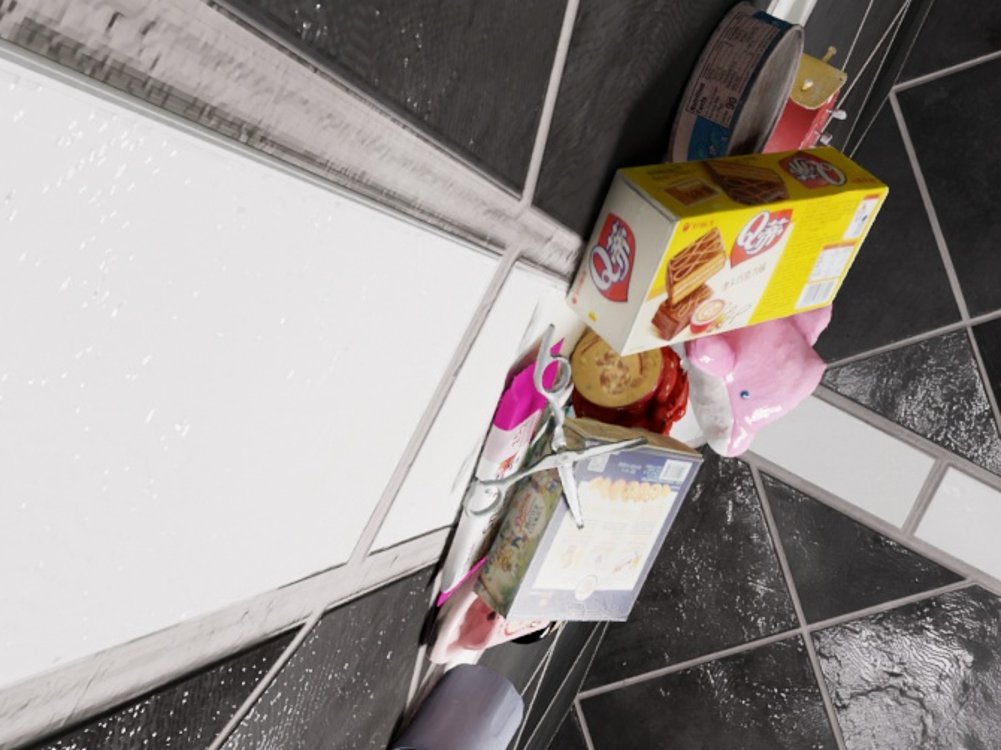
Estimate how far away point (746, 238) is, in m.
0.912
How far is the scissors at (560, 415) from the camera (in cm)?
88.7
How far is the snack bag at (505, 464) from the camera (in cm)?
92.6
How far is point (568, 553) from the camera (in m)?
0.975
